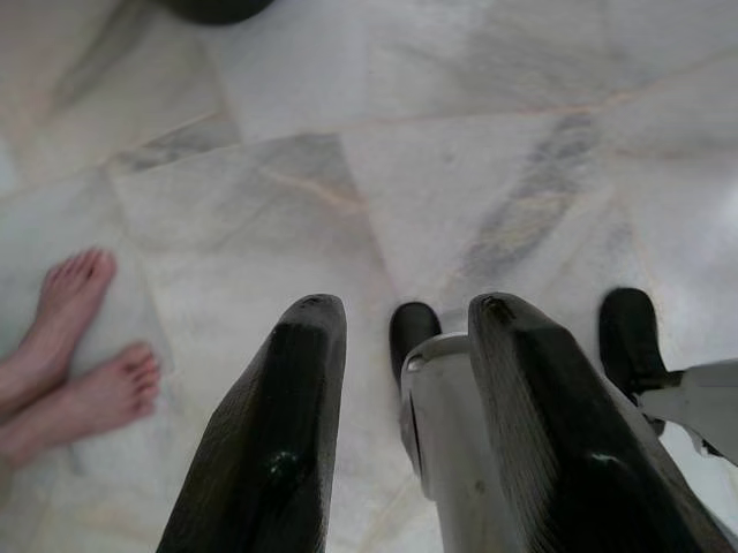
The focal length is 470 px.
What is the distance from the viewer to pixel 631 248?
2.041 feet

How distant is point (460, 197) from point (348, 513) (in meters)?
0.461

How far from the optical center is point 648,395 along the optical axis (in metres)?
0.532

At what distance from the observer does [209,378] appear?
66.6 cm

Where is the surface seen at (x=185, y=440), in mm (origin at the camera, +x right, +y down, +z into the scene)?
(-269, 236, 670)

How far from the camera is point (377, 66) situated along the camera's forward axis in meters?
0.645

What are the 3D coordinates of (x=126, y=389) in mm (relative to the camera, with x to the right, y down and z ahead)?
(-345, 159, 654)

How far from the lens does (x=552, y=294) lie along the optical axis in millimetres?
629

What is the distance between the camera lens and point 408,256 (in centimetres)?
64.1

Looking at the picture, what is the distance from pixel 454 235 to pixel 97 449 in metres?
0.604

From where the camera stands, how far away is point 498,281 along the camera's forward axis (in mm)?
633

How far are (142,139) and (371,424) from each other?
525 mm

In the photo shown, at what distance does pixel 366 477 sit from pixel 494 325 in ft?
2.043

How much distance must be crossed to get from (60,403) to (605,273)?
75.6 cm

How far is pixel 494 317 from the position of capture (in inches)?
3.31

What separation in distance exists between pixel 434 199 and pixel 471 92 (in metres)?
0.155

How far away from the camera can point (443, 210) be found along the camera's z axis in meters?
0.638

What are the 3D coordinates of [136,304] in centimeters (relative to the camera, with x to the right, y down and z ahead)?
(-34.1, 4.1, 67.5)
